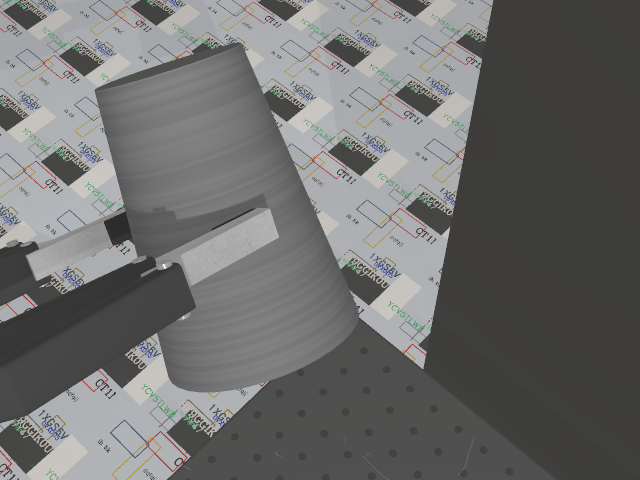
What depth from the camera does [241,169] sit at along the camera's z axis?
0.310 meters

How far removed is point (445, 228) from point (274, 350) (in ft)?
4.707

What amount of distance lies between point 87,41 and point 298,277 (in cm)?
182.1

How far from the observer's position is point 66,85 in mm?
1941

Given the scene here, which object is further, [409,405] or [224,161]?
[409,405]

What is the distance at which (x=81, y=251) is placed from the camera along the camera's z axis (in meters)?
0.352

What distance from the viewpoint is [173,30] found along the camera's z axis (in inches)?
79.61

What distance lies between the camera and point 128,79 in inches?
12.63

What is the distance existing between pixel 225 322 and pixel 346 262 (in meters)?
1.379

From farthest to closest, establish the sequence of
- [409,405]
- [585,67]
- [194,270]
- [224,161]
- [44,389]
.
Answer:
[409,405]
[585,67]
[224,161]
[194,270]
[44,389]

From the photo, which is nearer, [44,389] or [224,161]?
[44,389]

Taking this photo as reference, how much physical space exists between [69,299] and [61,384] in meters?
0.033

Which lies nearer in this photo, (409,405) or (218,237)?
(218,237)

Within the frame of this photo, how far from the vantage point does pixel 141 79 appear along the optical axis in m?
0.300

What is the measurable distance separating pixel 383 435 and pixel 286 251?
26.0cm

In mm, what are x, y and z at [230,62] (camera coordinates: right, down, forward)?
(-31, -61, 311)

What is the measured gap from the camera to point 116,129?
1.022ft

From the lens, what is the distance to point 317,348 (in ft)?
1.064

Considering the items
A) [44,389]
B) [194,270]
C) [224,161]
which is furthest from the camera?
[224,161]

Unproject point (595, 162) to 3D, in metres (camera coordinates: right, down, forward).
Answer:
(0.162, -0.046, 0.532)

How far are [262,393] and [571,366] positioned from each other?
274 millimetres

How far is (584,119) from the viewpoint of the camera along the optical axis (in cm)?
51.5

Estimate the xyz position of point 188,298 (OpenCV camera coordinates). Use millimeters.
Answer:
(-38, 17, 260)
